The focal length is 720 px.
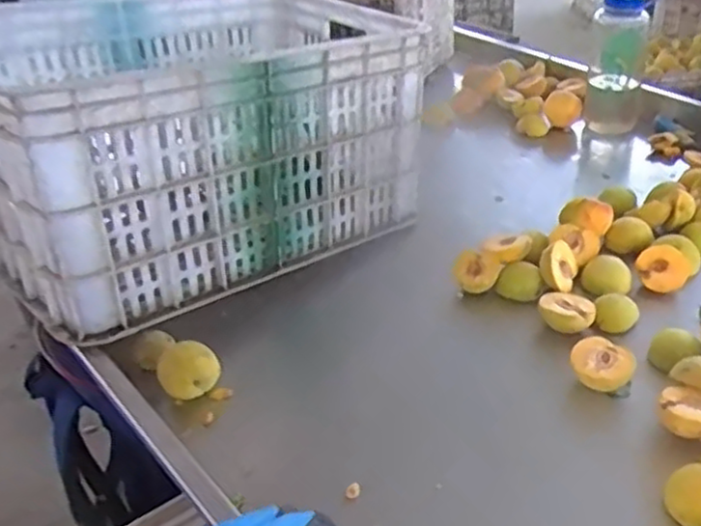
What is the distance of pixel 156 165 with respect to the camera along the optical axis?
29.55 inches

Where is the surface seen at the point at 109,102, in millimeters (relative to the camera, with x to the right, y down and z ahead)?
(-209, -140, 696)

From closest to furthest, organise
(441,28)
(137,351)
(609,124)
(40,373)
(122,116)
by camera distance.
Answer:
(122,116), (137,351), (40,373), (609,124), (441,28)

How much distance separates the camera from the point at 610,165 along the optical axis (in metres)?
1.266

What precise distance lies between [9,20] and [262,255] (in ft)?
1.286

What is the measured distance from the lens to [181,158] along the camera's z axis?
0.766 metres

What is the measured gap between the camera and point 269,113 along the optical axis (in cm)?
82.5

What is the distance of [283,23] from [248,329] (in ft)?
1.613

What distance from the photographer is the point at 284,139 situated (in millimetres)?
858

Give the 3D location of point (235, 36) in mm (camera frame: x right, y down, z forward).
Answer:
(-157, -319, 1088)

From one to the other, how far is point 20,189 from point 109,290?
123 mm

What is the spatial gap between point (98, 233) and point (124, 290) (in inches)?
3.22

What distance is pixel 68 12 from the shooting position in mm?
992

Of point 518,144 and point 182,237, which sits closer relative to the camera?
point 182,237

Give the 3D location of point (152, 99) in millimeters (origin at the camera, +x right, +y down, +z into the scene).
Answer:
(-179, -149, 719)

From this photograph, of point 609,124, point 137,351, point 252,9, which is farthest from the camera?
point 609,124

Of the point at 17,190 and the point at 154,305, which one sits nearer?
the point at 17,190

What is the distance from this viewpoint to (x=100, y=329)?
81.2 cm

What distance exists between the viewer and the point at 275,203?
2.927ft

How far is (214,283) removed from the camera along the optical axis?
2.859 ft

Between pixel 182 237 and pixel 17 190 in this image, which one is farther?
pixel 182 237

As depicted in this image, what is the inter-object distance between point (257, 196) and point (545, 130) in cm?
66.3

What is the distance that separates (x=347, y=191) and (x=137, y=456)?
50.3 centimetres
